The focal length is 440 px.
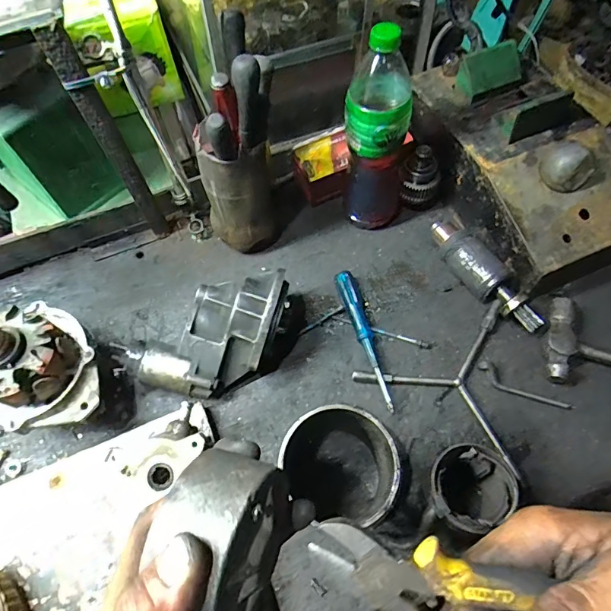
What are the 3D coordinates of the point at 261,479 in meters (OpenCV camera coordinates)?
(-0.020, 0.080, 0.203)

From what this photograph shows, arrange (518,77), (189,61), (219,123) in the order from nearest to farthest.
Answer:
(219,123), (518,77), (189,61)

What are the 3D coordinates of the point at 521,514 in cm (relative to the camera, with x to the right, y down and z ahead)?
(10.2, 9.9, 20.8)

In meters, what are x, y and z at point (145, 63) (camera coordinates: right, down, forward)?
(-0.301, -0.456, 0.829)

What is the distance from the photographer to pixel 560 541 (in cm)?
19.2

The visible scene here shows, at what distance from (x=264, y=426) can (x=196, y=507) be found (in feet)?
1.152

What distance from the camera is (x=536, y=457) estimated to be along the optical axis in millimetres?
510

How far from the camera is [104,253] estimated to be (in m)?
0.665

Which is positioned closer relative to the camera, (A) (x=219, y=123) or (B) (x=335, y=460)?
(A) (x=219, y=123)

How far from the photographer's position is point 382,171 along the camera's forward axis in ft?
1.969

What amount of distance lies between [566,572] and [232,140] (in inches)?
17.86

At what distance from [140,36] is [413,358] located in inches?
28.37

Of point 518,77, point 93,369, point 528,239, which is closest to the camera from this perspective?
point 93,369

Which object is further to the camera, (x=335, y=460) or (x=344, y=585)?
(x=335, y=460)

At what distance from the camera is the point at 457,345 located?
568mm

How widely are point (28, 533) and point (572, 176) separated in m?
0.748

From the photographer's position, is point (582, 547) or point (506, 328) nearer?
point (582, 547)

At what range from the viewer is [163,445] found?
17.16 inches

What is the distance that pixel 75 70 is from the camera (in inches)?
16.68

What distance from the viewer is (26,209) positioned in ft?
2.569

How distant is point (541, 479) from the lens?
49.8 centimetres

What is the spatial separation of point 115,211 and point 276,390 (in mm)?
371

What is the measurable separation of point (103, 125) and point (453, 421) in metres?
0.528
